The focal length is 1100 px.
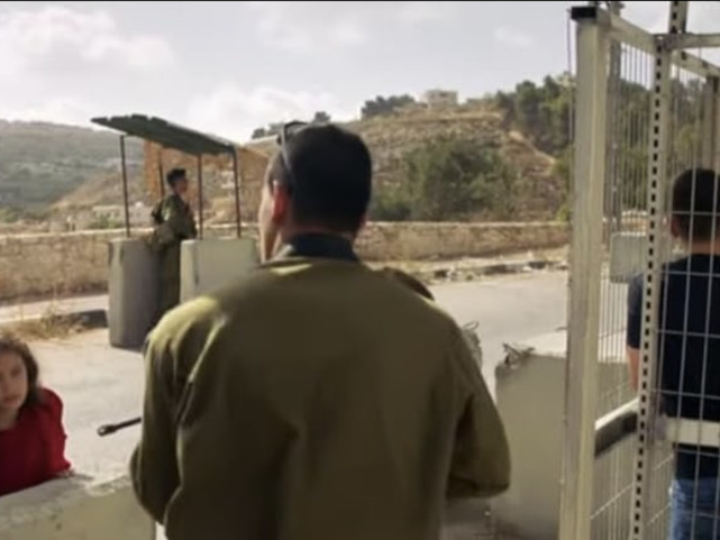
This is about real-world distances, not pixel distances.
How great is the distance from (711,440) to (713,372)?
0.23m

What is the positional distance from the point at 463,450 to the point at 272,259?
0.48 meters

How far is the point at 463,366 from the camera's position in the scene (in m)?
1.93

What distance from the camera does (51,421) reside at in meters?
3.24

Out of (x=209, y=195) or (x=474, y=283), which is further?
(x=209, y=195)

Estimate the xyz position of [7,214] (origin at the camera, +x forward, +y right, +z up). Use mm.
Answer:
(38158, -12554, 1969)

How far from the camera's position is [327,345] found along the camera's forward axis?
1.75 m

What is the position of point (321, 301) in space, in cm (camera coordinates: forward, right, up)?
(177, -6, -5)

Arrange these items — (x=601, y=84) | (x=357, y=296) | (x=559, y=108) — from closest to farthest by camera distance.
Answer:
(x=357, y=296)
(x=601, y=84)
(x=559, y=108)

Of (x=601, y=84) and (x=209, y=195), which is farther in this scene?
(x=209, y=195)

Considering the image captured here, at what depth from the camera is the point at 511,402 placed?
16.1ft

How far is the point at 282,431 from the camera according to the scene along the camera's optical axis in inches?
68.9

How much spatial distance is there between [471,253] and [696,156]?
2151 cm

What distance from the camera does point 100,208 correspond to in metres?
39.0

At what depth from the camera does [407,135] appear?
51365 millimetres

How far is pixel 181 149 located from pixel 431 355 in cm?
985

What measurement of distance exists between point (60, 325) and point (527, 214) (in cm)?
2600

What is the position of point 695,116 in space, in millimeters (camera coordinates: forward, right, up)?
(3756, 1095, 506)

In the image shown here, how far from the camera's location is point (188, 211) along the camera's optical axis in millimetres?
10707

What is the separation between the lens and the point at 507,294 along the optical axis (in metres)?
17.1

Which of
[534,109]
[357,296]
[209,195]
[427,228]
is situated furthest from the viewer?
[534,109]

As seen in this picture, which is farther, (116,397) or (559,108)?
(559,108)

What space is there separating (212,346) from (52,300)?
13.9m
